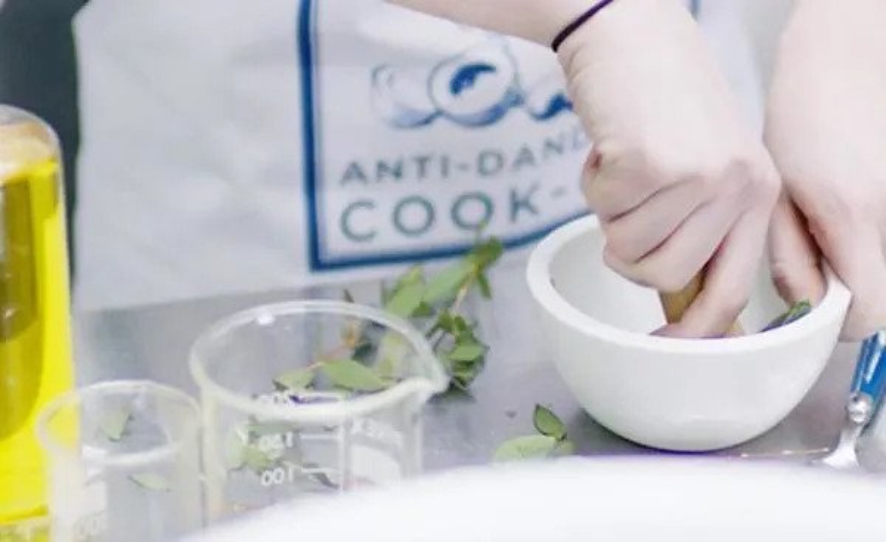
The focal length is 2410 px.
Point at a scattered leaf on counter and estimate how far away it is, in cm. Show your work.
Position in the image: (526, 448)
Edge pixels: (493, 455), (558, 443)
Size in the image = √((558 − 493)² + (455 − 443)²) = 66 px
Physical size ≈ 2.1 cm
Distance from the camera = focal length × physical size / size in the image = 2410 × 2.1 / 66 = 76.7 cm
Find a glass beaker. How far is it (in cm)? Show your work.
Position in the image: (309, 402)
Edge pixels: (205, 434), (439, 364)
Size in the image = √((439 − 205)² + (434 − 364)²) = 244 px
Physical size ≈ 7.4 cm
Distance from the camera = focal length × physical size / size in the image = 2410 × 7.4 / 244 = 73.1 cm
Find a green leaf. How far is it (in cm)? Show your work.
Position in the image: (353, 375)
Edge pixels: (321, 366), (386, 386)
Size in the image = √((386 − 321)² + (386 − 366)²) = 68 px
Physical size ≈ 2.1 cm
Distance from the camera = focal length × physical size / size in the image = 2410 × 2.1 / 68 = 74.4 cm
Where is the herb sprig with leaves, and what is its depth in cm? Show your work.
Position in the image: (448, 309)
Edge pixels: (451, 265), (451, 384)
Size in the image = 384 − 265 = 119 px
Physical size ≈ 4.2 cm
Distance from the camera = focal length × physical size / size in the image = 2410 × 4.2 / 119 = 85.1 cm
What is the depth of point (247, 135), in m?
0.904
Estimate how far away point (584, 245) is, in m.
0.832
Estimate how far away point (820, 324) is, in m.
0.769
